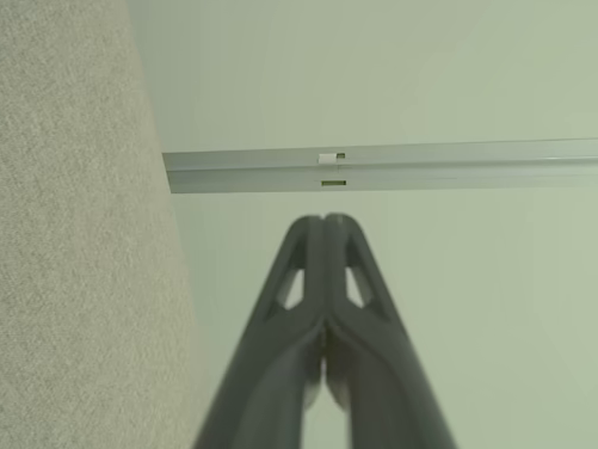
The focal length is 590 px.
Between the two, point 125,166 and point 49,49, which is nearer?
point 49,49

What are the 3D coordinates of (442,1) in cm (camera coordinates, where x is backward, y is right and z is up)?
(-63.4, 16.2, 24.9)

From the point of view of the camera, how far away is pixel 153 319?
410 mm

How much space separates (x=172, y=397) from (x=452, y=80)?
18.75 inches

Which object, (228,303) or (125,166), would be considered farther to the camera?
(228,303)

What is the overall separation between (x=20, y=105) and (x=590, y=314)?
85.0 centimetres

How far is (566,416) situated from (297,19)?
808mm

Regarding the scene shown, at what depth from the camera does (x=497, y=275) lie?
0.845 metres

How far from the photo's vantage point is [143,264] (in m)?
0.395

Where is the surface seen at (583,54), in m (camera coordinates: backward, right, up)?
(-0.642, 0.323, 0.193)

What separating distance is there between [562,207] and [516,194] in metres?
0.067

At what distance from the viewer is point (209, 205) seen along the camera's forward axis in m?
0.848

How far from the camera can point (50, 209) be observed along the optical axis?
275 mm

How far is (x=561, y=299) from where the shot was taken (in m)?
0.855

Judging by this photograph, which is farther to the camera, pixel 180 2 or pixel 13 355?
pixel 180 2

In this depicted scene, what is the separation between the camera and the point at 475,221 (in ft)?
2.612

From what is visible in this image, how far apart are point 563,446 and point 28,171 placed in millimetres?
1081

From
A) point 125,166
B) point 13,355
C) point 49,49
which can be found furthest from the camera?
point 125,166

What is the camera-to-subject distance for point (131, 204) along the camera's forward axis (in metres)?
0.375

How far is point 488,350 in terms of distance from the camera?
931 millimetres

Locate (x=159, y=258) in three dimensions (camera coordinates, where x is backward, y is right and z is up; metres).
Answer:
(-0.430, -0.101, -0.024)

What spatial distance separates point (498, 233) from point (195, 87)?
455mm

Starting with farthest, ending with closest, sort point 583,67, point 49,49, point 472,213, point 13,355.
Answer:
point 472,213, point 583,67, point 49,49, point 13,355
